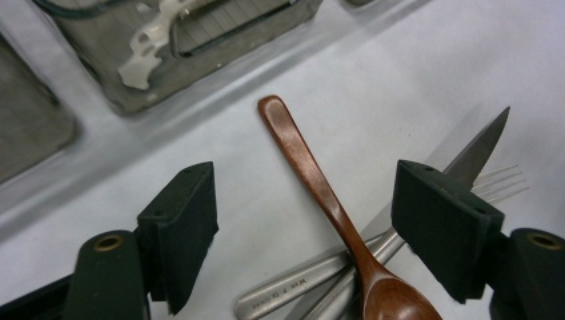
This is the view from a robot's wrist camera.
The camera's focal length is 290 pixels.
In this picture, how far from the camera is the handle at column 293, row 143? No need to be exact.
It's 170 millimeters away.
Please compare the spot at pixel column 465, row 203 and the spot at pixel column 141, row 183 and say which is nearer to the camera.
That's the spot at pixel column 465, row 203.
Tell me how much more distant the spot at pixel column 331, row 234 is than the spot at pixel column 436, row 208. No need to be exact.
By about 87 millimeters.
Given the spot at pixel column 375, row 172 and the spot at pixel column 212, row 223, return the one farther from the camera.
The spot at pixel column 375, row 172 is the more distant one.
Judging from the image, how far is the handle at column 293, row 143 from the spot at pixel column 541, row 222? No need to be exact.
Roughly 199 millimeters.
